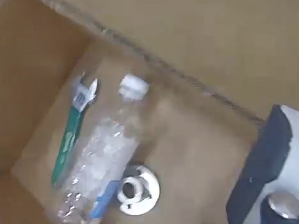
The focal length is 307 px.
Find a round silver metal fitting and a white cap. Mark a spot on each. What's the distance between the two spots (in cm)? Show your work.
Round silver metal fitting: at (137, 188), depth ≈ 34.2 cm
White cap: at (133, 87), depth ≈ 33.7 cm
Offset in the image plane ≈ 11.3 cm
Depth offset = 34.2 - 33.7 = 0.5 cm
Straight-line distance = √(offset in the image plane² + depth offset²) = √(11.3² + 0.5²) = 11.3 cm
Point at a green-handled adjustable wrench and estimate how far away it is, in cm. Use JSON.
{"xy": [73, 128], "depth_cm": 39.3}
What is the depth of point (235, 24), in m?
0.12
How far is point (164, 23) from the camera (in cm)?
15.8
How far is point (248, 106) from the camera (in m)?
0.17
